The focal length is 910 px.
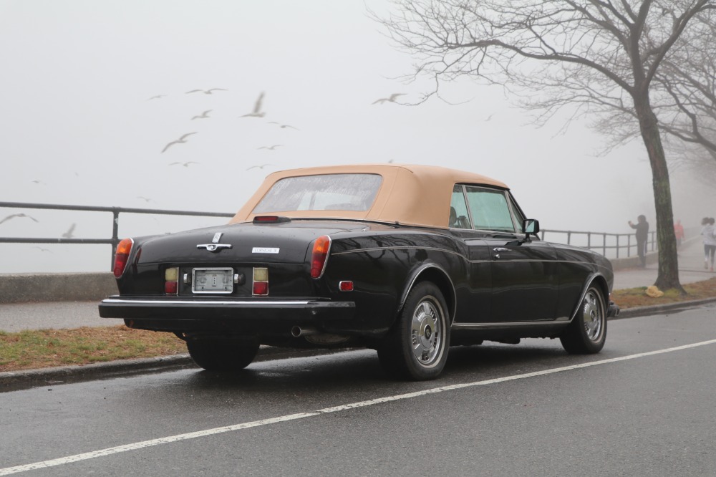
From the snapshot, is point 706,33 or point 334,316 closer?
point 334,316

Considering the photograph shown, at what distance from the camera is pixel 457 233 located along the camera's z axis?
24.3 feet

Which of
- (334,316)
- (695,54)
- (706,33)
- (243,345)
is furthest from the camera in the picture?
(695,54)

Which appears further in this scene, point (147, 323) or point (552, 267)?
point (552, 267)

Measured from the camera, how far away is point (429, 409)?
5.73 m

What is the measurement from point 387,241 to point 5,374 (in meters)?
2.96

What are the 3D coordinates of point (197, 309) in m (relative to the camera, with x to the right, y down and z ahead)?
(-1.07, 0.48, 6.11)

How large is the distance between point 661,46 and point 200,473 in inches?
662

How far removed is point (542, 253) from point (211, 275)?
3436mm

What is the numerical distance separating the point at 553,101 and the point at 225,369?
1614cm

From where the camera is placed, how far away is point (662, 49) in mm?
18344

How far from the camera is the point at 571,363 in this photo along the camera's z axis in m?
8.31

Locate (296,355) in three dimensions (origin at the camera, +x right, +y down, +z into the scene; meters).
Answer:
(-0.59, 1.11, 8.69)

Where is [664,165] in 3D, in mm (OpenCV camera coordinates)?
(6356, -1520, 18938)

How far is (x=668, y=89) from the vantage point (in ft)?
79.4

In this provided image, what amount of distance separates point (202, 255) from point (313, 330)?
0.96 metres

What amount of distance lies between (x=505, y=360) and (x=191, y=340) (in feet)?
9.97

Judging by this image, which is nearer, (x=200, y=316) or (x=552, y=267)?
(x=200, y=316)

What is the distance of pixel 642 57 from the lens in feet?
64.2

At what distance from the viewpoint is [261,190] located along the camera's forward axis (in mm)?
7812

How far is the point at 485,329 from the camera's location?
7.60 meters

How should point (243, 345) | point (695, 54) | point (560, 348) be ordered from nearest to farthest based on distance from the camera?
1. point (243, 345)
2. point (560, 348)
3. point (695, 54)

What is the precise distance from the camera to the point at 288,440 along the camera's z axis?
477 centimetres
